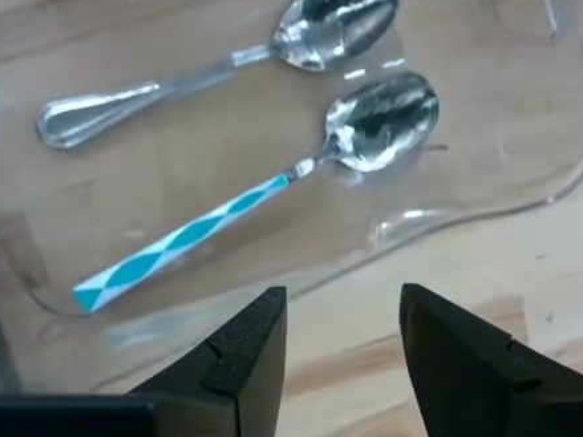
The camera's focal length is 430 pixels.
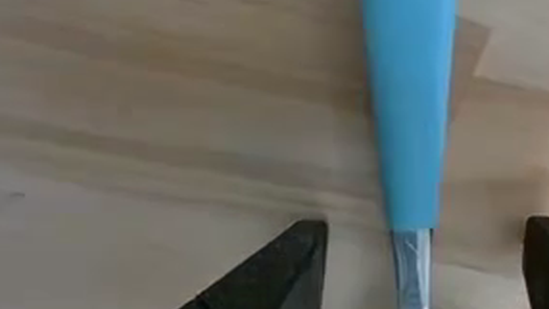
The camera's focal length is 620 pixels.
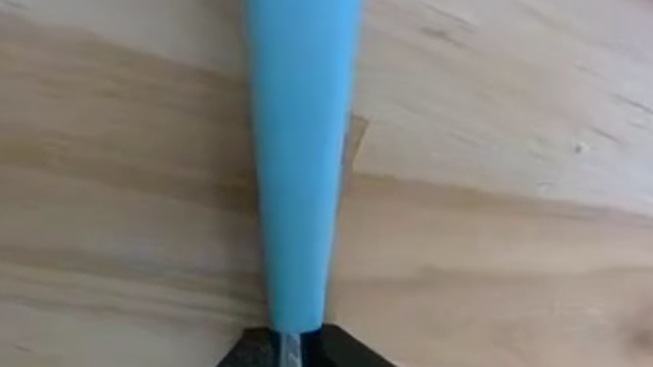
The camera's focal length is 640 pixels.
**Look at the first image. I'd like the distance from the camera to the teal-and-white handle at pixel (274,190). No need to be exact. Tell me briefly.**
Depth: 213 mm.

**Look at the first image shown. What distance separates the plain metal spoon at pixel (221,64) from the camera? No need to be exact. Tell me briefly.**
Roughly 217 mm.

